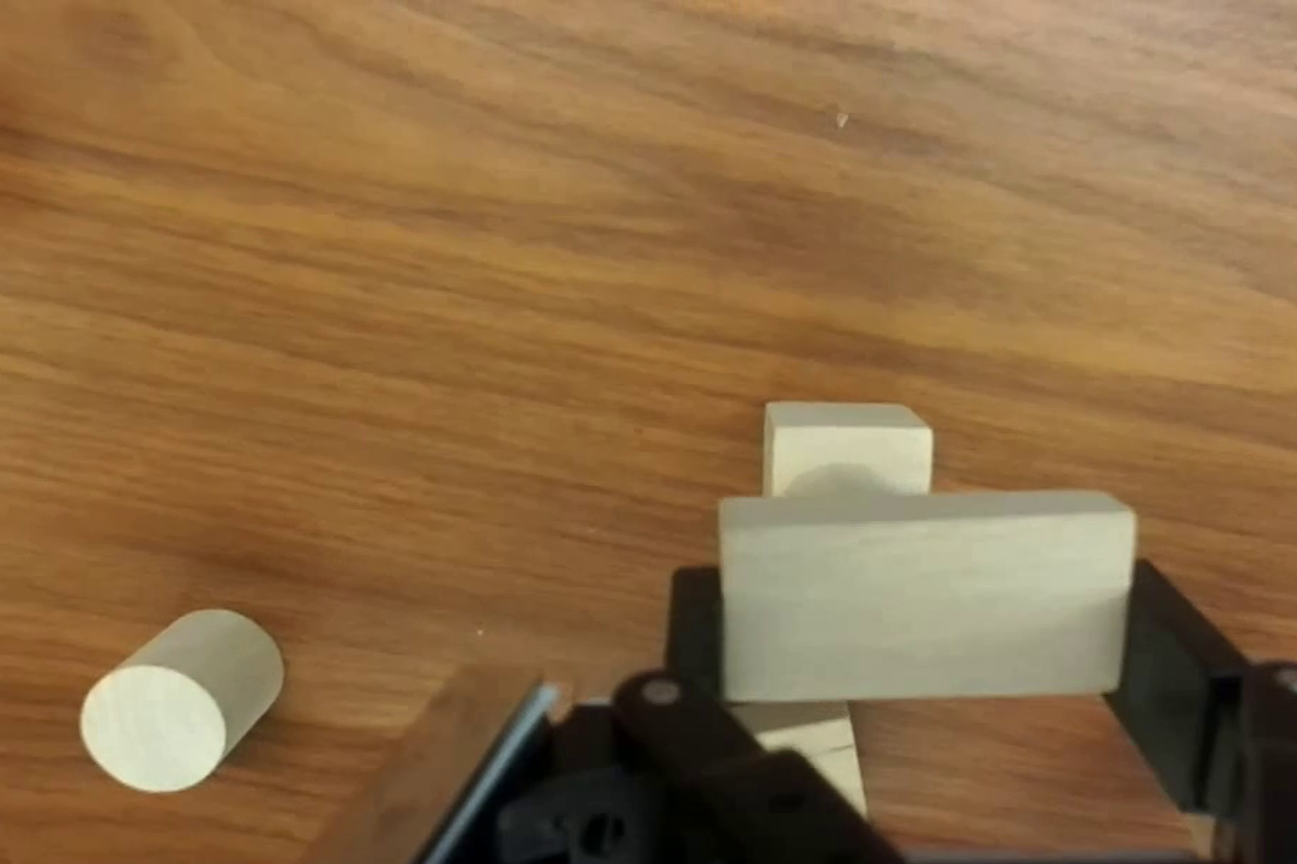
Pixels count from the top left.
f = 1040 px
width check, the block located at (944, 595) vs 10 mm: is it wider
Yep.
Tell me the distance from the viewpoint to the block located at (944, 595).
Maybe 15.1 cm.
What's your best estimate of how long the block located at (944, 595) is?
5.9 cm, roughly.
